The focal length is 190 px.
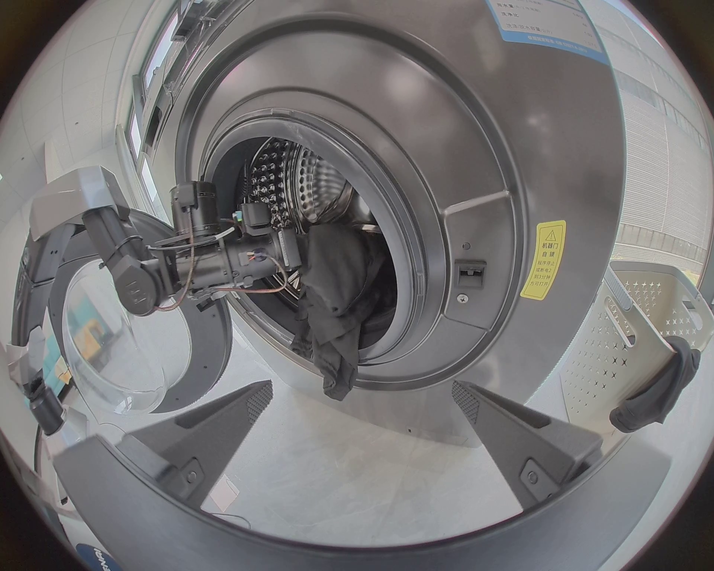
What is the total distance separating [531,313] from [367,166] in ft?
0.501

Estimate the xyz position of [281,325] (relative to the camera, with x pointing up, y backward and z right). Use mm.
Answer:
(-74, -335, -140)

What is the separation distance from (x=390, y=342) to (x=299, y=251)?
0.148m

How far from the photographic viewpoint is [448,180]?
0.098 meters

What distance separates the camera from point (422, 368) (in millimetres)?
214

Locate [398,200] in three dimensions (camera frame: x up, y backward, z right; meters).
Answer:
(0.055, -0.118, 0.026)

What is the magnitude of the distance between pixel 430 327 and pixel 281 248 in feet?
0.592

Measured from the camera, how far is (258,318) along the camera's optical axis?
36.2 cm

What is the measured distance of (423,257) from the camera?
0.135 metres

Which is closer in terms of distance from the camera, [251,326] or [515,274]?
[515,274]

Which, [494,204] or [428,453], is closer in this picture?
[494,204]

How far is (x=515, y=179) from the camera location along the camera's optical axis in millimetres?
76

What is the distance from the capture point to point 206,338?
12.35 inches

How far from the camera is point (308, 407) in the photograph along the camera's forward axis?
52.5cm

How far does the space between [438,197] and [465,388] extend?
0.357ft

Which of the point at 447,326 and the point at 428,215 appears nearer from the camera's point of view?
the point at 428,215

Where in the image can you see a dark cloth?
(659,391)

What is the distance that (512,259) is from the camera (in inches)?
3.98
